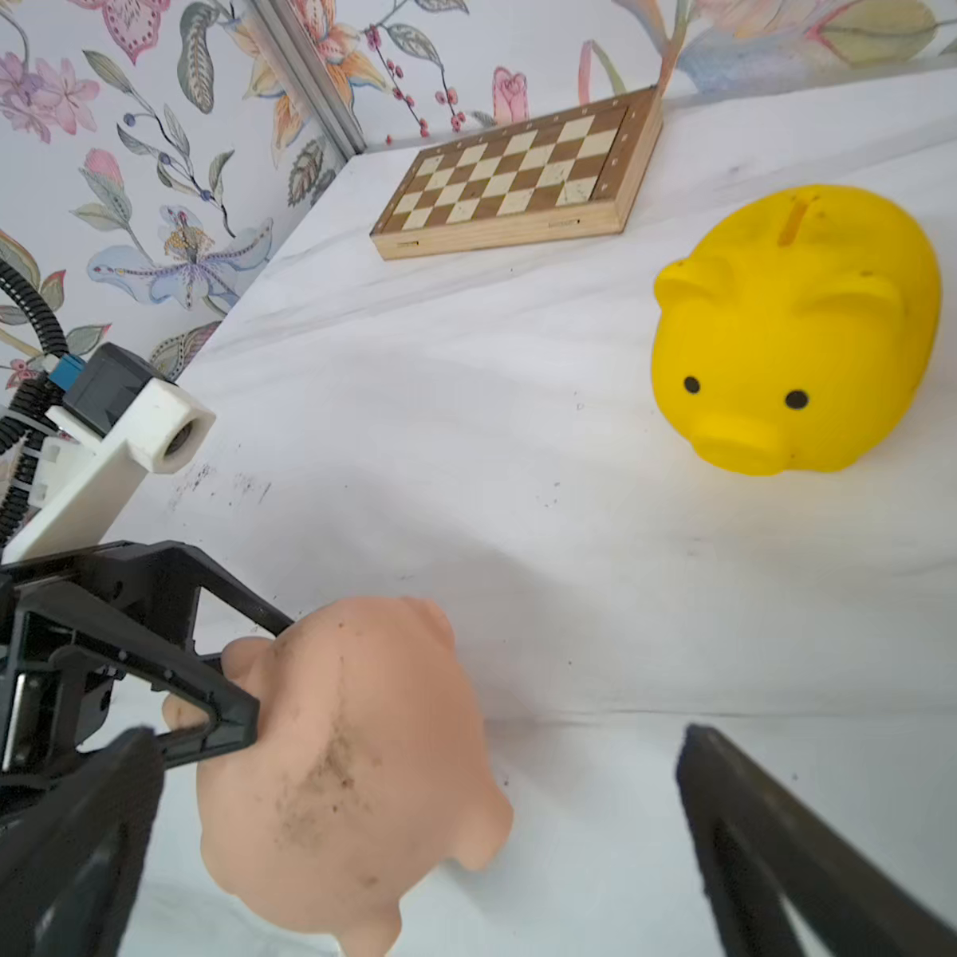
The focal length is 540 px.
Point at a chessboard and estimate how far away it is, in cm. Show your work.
Position in the image: (546, 177)
Opposite edges: (371, 229), (650, 155)
Span in the image = √((650 - 371)² + (229 - 155)²) = 289 px
Physical span ≈ 24.9 cm
Depth = focal length · physical span / span in the image = 540 · 24.9 / 289 = 46.5 cm
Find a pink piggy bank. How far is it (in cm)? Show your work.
Position in the image: (360, 792)
Opposite edges: (202, 830), (484, 738)
Span in the image = √((484 - 202)² + (830 - 738)²) = 297 px
Physical span ≈ 10.1 cm
Depth = focal length · physical span / span in the image = 540 · 10.1 / 297 = 18.4 cm
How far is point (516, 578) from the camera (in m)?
0.30
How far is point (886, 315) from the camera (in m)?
0.18
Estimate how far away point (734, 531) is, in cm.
25.7
